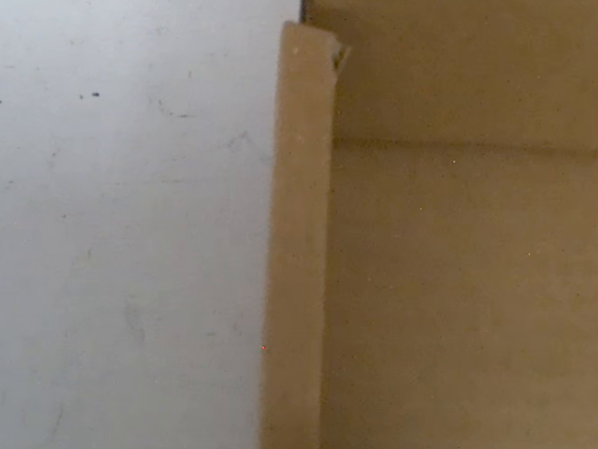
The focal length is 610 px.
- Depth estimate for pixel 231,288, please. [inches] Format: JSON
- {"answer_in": 5.6}
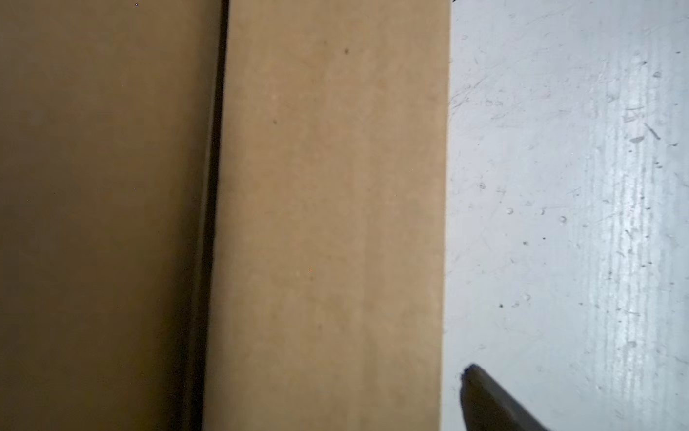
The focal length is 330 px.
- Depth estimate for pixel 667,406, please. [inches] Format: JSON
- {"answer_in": 8.2}
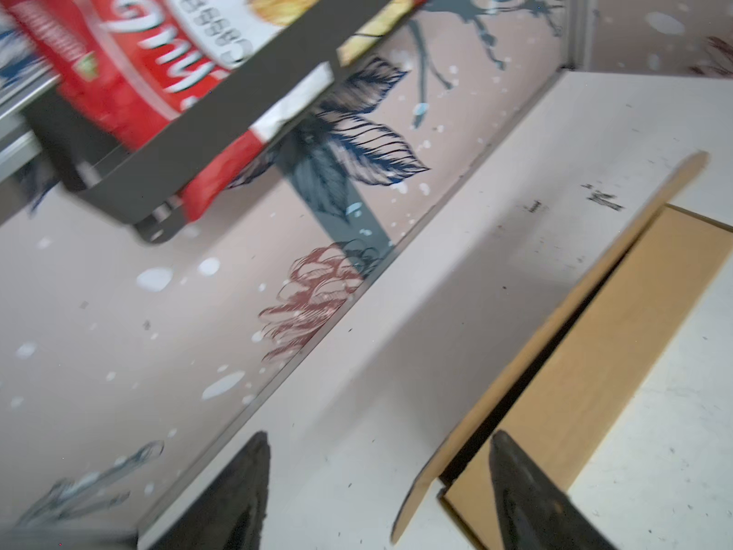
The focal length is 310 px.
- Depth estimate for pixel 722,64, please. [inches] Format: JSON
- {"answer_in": 20.0}
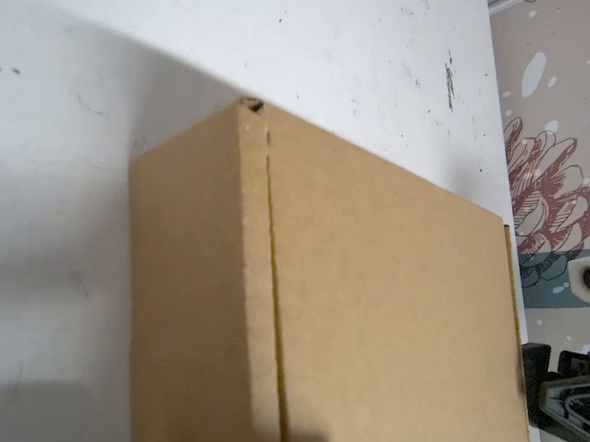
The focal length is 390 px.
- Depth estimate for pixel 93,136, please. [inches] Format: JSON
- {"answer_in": 4.2}
